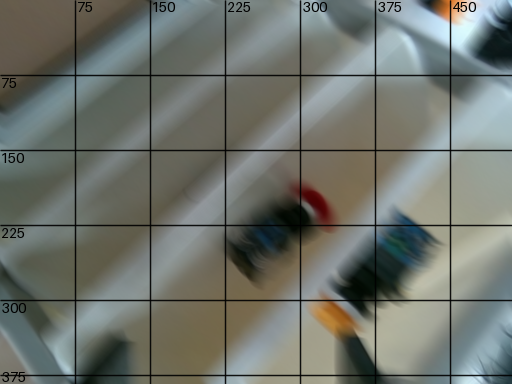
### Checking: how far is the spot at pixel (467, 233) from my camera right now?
28.8cm

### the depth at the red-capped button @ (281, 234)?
25.4cm

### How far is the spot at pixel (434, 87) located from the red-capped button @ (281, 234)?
14.4cm

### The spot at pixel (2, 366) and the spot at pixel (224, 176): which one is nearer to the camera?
the spot at pixel (224, 176)

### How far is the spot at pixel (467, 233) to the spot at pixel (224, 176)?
21.9cm

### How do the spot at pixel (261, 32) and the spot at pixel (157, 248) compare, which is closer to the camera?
the spot at pixel (157, 248)

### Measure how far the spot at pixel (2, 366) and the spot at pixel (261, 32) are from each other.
46.9cm

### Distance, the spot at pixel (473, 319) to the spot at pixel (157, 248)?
16.9cm

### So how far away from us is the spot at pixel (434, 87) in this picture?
24.1cm

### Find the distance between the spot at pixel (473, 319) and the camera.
18.6cm

